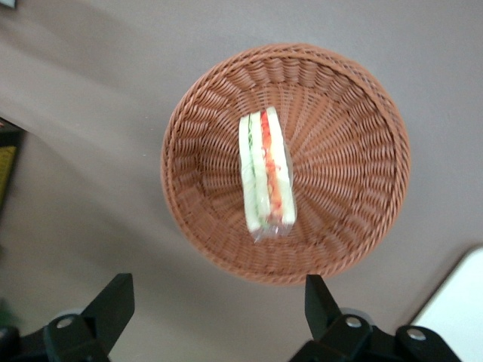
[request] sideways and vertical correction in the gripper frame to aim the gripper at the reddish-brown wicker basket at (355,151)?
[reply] Shift 15.6 centimeters to the right and 5.9 centimeters up.
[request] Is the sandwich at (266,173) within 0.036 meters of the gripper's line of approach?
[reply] No.
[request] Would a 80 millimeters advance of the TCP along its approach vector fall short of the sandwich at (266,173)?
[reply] Yes.
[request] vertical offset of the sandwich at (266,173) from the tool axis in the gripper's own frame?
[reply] The gripper's vertical error to the sandwich at (266,173), expressed in its own frame, is 4.0 centimeters up.
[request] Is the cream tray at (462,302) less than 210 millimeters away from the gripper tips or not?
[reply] No.
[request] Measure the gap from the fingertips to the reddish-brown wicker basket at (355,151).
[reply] The gap is 27.9 centimeters.
